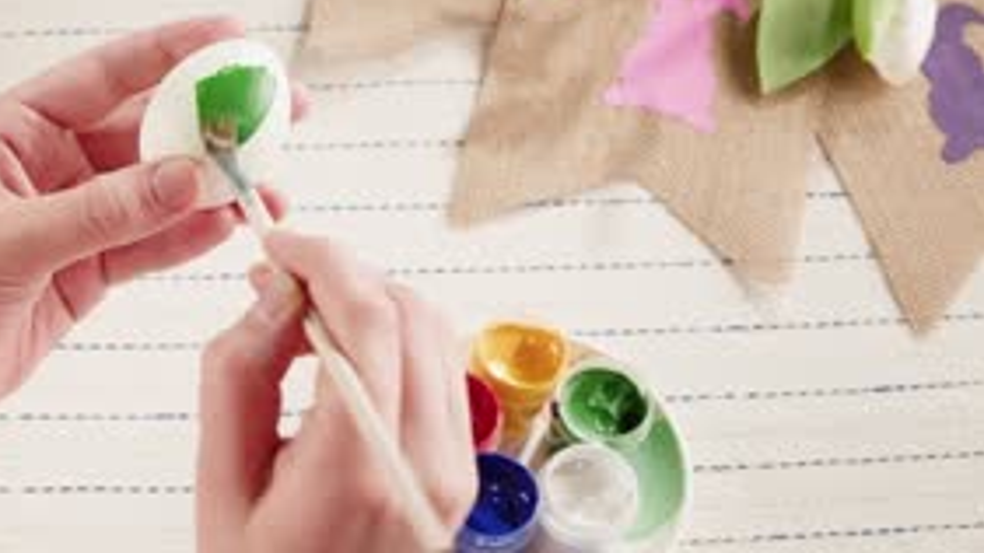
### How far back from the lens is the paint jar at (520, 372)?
approximately 971 mm

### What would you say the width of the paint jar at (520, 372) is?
approximately 36 mm

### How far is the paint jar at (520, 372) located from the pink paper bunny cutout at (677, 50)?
approximately 202 mm

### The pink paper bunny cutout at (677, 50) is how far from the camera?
approximately 1105 mm

